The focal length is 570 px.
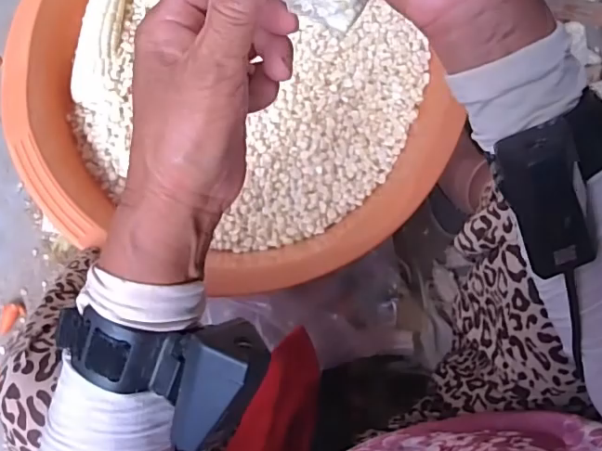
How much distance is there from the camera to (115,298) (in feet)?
0.795

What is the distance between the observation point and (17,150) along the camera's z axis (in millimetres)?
534

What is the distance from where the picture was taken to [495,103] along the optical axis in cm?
25.1

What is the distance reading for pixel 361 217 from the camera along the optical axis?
627 millimetres

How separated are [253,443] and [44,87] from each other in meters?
0.425

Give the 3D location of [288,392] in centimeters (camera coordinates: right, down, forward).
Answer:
(-1.0, 15.3, 50.7)

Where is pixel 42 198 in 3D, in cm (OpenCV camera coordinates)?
(-25.7, -2.2, 52.9)

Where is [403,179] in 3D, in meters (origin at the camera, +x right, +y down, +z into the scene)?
(0.111, -0.049, 0.609)

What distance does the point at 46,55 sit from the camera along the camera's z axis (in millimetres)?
568

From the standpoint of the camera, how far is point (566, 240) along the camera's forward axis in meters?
0.232

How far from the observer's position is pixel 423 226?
2.508ft

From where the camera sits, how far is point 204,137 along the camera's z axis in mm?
222

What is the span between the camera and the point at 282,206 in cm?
65.2

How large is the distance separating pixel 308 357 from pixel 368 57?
0.342 metres
